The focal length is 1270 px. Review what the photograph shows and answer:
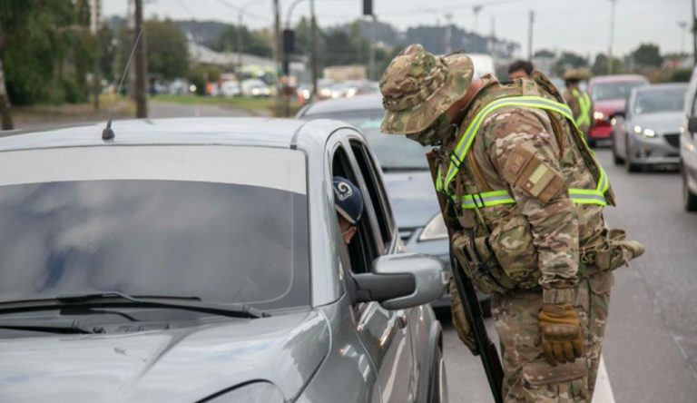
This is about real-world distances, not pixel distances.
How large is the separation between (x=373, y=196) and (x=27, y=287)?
6.26ft

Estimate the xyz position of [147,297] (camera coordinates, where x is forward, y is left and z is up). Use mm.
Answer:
(3676, 584, -278)

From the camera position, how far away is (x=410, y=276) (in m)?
3.80

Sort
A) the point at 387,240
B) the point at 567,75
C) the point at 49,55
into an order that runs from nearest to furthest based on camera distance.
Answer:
the point at 387,240, the point at 567,75, the point at 49,55

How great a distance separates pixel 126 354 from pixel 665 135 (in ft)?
64.1

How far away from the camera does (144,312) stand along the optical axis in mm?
3613

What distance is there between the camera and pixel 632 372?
7477 mm

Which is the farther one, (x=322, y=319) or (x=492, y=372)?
(x=492, y=372)

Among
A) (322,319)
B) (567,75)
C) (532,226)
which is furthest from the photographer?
(567,75)

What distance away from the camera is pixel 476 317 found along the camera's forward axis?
4738mm

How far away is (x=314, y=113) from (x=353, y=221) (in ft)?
22.1

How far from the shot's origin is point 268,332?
339cm

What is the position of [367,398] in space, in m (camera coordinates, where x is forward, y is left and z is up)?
(3.37, -0.05, -0.53)

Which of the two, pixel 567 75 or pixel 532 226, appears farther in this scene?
pixel 567 75

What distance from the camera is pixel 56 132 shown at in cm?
450

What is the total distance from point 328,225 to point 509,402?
1136 mm

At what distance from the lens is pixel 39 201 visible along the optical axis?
4.06 m

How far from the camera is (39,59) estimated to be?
4697cm

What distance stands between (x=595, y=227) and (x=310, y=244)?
1.19 metres

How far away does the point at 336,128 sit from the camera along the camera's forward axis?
4.80m

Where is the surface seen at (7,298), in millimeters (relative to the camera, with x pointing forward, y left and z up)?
(3756, 1011, -287)

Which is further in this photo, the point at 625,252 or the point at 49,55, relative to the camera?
the point at 49,55

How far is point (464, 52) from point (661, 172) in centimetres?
1932
